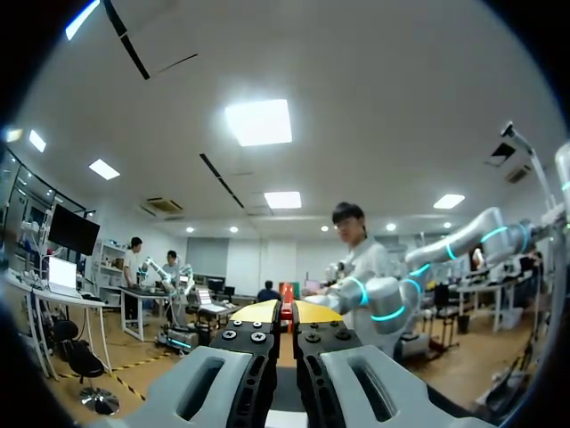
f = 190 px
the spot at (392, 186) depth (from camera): 2.90 m
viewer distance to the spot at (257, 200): 3.47 m
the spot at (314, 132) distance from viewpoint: 1.88 m
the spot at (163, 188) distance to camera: 2.87 m
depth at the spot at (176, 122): 1.57 m
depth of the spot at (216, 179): 2.74 m
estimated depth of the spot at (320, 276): 5.01 m
